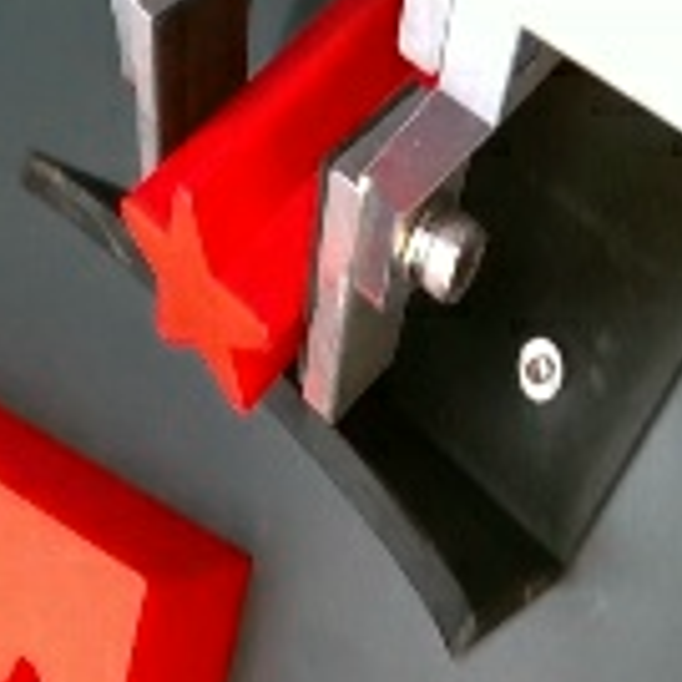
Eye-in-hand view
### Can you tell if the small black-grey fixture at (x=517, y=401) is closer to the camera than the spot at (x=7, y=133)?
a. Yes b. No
a

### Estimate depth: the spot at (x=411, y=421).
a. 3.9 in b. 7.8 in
b

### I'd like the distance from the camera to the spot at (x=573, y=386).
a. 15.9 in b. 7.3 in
b

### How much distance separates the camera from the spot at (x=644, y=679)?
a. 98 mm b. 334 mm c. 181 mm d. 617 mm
c

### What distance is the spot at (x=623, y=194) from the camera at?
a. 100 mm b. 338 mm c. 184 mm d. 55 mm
c

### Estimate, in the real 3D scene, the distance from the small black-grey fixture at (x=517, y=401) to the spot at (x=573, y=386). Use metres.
0.012 m

